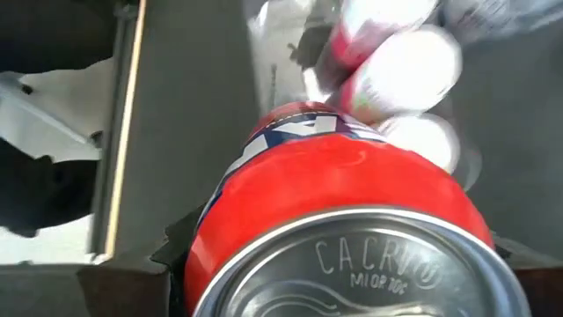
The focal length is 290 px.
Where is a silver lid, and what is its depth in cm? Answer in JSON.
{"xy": [366, 261], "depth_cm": 5.5}
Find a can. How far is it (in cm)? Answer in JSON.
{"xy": [337, 224], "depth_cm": 5.4}
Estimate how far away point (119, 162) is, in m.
0.32
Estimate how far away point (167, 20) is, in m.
0.33
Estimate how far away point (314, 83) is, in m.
0.34
